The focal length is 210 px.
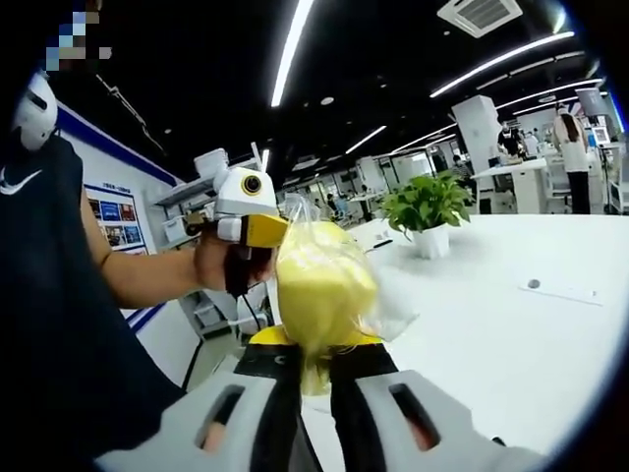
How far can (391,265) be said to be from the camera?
851mm

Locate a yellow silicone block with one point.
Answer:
(323, 285)

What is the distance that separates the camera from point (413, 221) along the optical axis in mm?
709

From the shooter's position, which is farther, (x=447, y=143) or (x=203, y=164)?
(x=447, y=143)

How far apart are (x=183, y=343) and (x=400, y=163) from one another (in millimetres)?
6072

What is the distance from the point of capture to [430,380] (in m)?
0.258

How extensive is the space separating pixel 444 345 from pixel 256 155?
7.966 feet

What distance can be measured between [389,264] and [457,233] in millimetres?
408

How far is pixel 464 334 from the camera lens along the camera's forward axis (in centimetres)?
32.0

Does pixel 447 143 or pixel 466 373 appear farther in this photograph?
pixel 447 143

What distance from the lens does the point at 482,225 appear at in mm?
815

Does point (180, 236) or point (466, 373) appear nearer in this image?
point (466, 373)

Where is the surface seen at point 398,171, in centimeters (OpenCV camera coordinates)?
(230.7, -169.9, 526.2)

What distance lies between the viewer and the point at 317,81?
241.7 centimetres

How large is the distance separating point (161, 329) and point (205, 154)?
2.088 metres

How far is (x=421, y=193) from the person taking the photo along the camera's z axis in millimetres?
658

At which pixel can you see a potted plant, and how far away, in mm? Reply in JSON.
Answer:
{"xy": [428, 212], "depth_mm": 616}

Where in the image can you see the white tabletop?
[511,343]

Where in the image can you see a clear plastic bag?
(377,305)

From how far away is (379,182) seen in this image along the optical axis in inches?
213.28

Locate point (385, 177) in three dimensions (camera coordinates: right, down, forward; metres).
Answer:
(1.941, -1.526, 5.359)
